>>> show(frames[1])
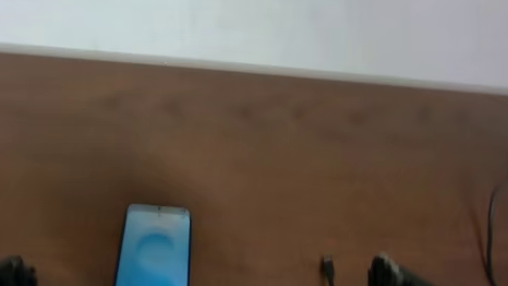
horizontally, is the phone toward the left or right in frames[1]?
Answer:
left
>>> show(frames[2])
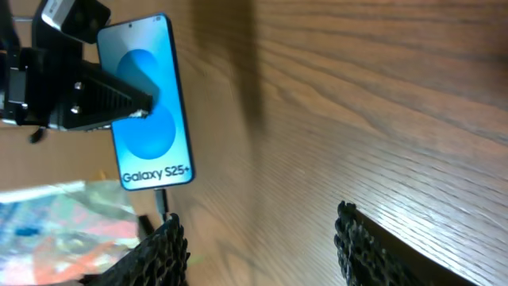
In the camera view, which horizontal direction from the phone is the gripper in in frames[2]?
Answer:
right
